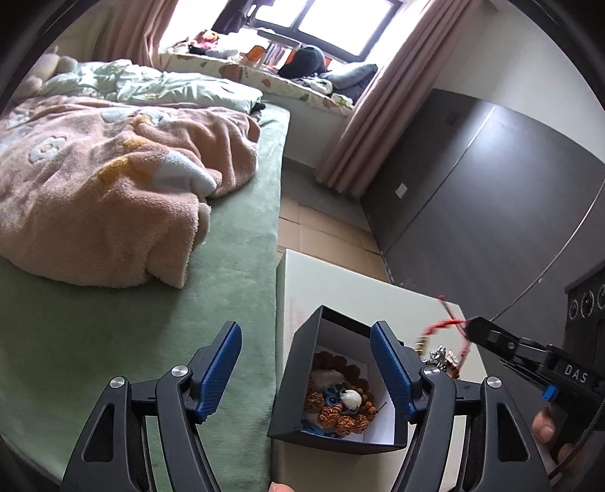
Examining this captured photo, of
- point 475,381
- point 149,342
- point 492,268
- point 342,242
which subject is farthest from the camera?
point 342,242

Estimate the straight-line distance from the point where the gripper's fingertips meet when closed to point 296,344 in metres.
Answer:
0.09

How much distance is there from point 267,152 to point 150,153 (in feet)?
1.46

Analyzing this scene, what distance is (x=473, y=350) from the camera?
36.9 cm

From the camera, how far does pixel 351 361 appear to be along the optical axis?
240 mm

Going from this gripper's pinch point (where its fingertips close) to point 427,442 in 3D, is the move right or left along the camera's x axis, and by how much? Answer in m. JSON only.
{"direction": "right", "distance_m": 0.032}

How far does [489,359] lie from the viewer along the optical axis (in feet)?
1.87

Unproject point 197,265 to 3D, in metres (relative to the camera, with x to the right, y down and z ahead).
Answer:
(-0.119, 0.003, 0.242)

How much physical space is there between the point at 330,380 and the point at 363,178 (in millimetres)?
1689

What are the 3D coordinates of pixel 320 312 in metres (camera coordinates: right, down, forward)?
(0.014, 0.042, 0.195)

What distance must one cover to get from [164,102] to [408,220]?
1300 millimetres

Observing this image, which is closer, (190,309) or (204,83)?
(190,309)

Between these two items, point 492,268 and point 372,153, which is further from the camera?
point 372,153

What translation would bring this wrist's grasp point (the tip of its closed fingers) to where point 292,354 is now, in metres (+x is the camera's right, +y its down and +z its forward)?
(-0.011, 0.051, 0.077)

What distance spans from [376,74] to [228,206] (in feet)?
4.98

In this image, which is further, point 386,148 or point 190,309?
point 386,148

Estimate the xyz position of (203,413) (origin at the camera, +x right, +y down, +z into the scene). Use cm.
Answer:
(-3.6, 5.4, 6.5)

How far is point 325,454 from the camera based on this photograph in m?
0.16

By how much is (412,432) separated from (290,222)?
3.661ft

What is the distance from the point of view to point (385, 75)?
1060 mm

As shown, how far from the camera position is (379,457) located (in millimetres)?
169

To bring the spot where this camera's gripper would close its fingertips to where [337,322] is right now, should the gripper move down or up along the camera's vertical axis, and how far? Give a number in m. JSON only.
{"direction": "down", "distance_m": 0.021}

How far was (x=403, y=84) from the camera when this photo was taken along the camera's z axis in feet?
3.58

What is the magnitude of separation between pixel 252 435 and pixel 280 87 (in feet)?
5.68

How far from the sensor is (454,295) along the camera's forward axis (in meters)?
0.82

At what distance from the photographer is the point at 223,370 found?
8.9cm

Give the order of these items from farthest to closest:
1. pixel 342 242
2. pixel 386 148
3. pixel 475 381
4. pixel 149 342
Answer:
pixel 386 148 > pixel 342 242 > pixel 475 381 > pixel 149 342
